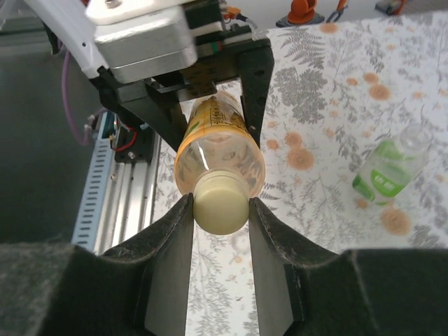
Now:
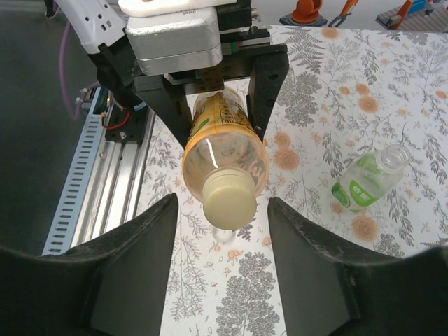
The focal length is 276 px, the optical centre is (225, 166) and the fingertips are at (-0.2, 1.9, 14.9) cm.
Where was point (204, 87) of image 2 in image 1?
[196, 93]
